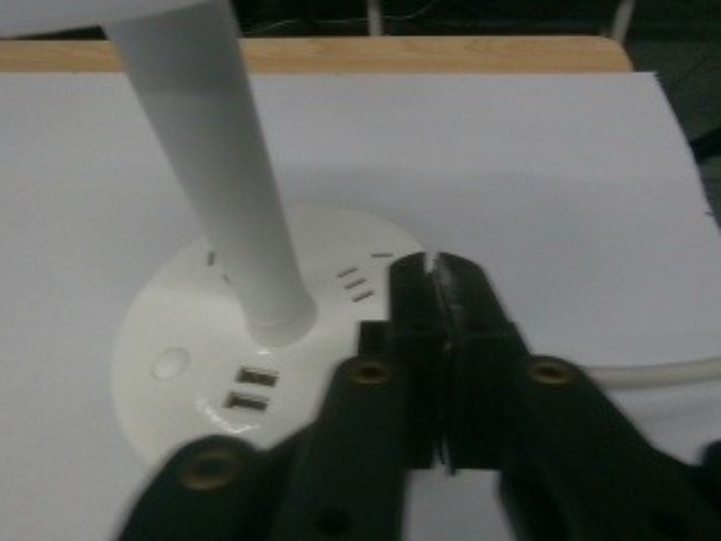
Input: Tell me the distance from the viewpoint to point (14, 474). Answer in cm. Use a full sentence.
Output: In this image, the depth of point (14, 474) is roughly 17.4 cm.
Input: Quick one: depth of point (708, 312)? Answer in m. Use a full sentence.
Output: The distance between the lens and point (708, 312) is 0.186 m.
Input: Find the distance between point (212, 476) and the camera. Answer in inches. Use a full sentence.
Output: Point (212, 476) has a depth from the camera of 2.2 in.
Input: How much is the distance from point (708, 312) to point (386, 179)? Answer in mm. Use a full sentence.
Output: A string stretched from point (708, 312) to point (386, 179) would measure 156 mm.
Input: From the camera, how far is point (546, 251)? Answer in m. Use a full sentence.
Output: Measured from the camera, point (546, 251) is 0.214 m away.
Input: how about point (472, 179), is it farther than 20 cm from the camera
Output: yep
